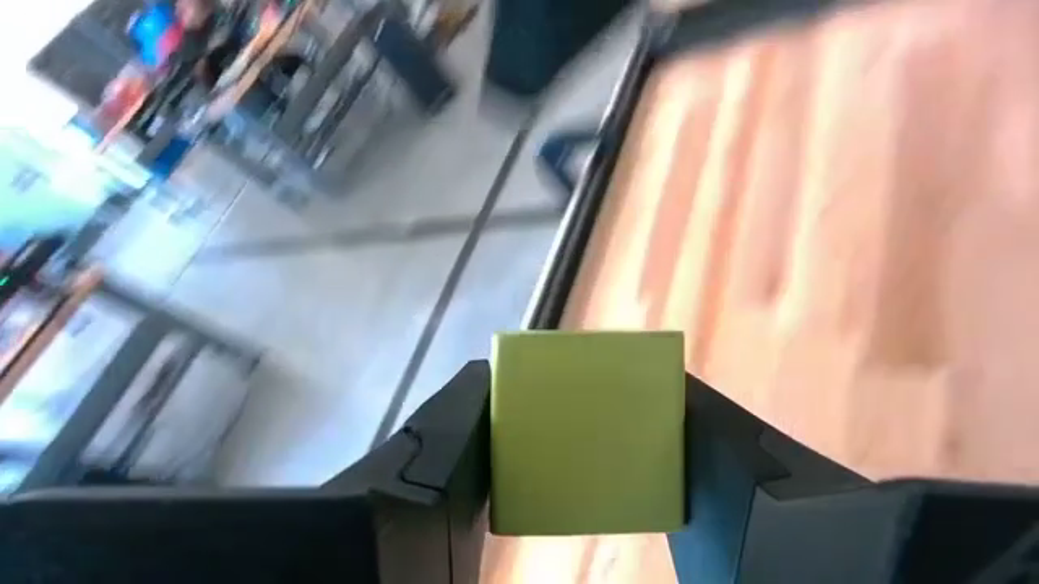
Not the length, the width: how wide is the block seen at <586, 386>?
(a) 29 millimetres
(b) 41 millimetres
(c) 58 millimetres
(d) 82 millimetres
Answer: a
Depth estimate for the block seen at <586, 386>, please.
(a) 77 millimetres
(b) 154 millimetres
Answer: a
